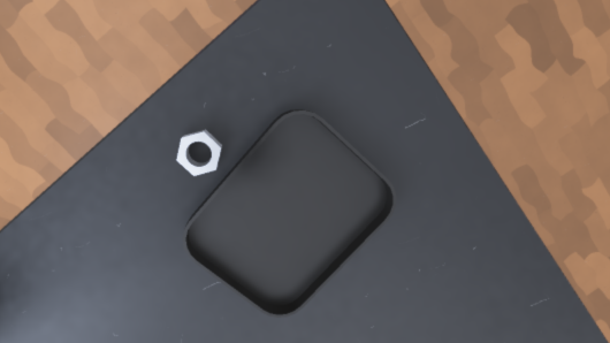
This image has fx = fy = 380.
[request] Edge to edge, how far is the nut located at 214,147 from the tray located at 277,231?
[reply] Roughly 1 cm
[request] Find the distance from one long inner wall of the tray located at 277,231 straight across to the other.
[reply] Roughly 12 cm
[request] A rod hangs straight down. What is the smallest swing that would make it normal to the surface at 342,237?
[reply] Roughly 0 deg
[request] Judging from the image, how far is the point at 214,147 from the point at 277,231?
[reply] Roughly 10 cm
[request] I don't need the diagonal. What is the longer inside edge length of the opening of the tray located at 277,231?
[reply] Roughly 16 cm
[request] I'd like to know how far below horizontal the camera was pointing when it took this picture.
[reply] Roughly 75 deg
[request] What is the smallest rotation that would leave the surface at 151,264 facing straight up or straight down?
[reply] Roughly 0 deg
